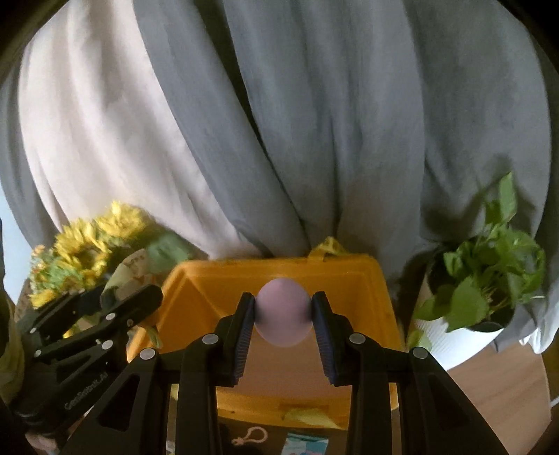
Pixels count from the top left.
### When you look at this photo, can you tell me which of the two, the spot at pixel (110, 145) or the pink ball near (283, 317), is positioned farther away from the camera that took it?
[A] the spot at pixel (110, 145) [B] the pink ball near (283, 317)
A

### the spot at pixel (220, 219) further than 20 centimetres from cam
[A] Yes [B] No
A

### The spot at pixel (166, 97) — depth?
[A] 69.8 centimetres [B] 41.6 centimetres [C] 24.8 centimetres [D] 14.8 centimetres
C

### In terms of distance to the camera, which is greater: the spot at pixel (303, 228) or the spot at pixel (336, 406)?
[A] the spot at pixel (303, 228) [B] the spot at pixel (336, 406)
A

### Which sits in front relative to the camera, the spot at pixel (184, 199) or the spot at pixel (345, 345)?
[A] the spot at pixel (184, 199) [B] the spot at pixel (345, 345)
B

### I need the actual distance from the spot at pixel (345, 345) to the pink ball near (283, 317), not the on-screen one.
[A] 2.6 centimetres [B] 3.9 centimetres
B

